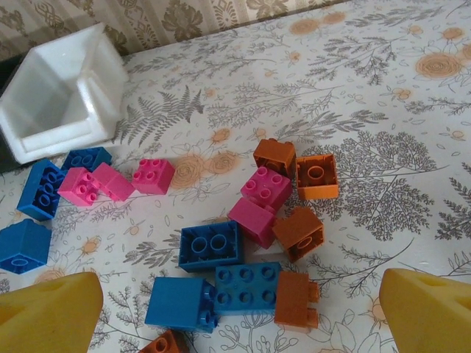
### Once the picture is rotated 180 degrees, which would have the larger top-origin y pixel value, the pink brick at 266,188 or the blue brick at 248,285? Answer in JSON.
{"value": "the pink brick"}

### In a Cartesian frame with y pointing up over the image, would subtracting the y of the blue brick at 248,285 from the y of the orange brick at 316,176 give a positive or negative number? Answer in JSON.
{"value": "positive"}

